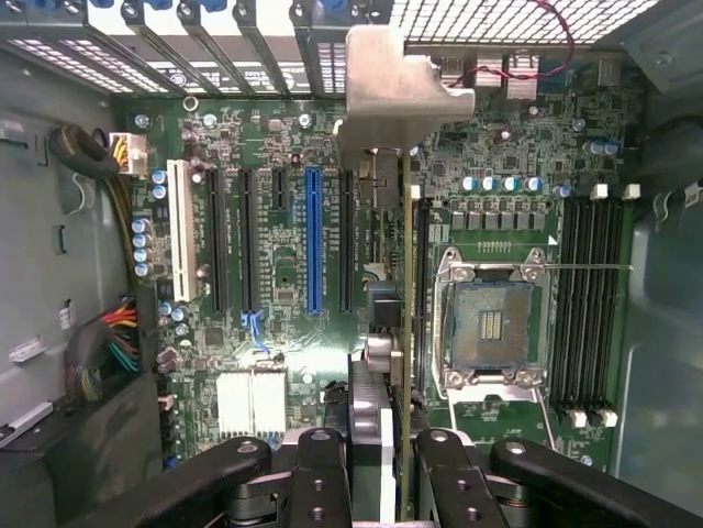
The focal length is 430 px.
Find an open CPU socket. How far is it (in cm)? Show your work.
Location: (491, 318)
Opposite edges: (489, 396), (491, 263)
Span in pixels = √((491 − 489)² + (396 − 263)²) = 133 px
Actual span ≈ 8.7 cm
Distance = focal length × actual span ÷ span in pixels = 430 × 8.7 ÷ 133 = 28.1 cm
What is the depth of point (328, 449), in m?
0.10
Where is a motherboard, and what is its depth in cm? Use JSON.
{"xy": [275, 363], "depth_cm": 28.5}
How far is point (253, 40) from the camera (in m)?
0.17
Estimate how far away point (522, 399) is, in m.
0.28
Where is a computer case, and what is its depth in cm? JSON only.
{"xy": [66, 220], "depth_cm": 22.1}
